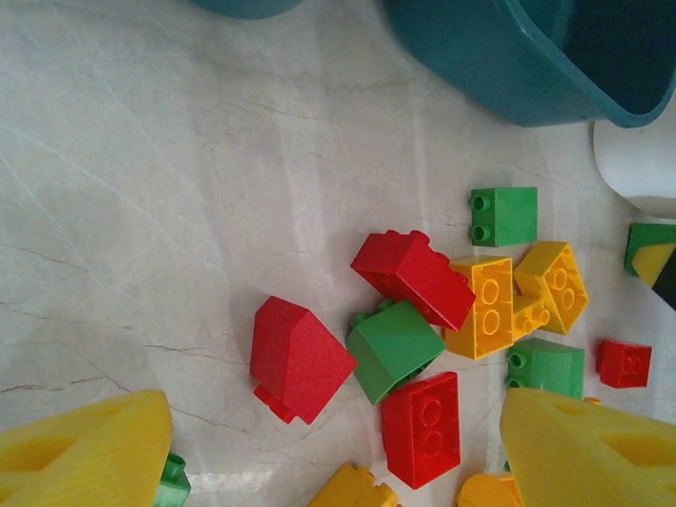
Suppose the picture is rotated 180 degrees. Which side of the gripper would the red brick located at x=423, y=428 then be on, left or right?
A. left
B. right
A

Should someone push the red brick located at x=423, y=428 rightward, as the camera sees it, to bring it within the gripper's reach?
A. no
B. yes
A

